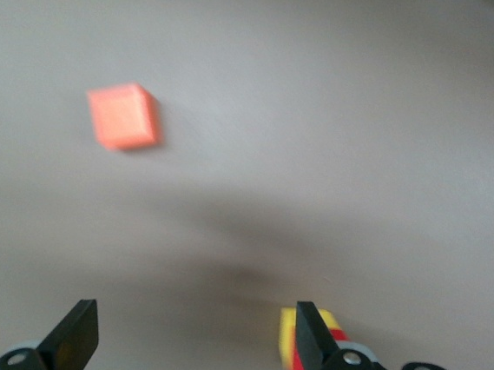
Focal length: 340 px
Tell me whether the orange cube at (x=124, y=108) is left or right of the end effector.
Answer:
Left
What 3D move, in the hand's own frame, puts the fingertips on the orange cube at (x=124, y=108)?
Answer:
Left 0.078 m; up 0.117 m; forward 0.160 m
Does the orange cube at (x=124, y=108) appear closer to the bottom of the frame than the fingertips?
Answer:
No
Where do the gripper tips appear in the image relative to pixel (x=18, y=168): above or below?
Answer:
Below
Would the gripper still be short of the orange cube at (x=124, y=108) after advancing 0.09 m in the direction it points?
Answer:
Yes
